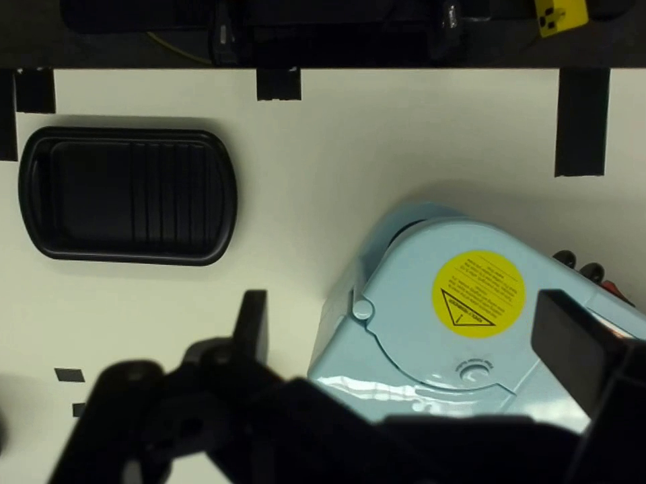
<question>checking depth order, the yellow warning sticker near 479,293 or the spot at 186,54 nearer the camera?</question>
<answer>The yellow warning sticker near 479,293, it seems.</answer>
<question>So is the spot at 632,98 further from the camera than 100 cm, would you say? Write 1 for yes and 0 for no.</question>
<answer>0</answer>
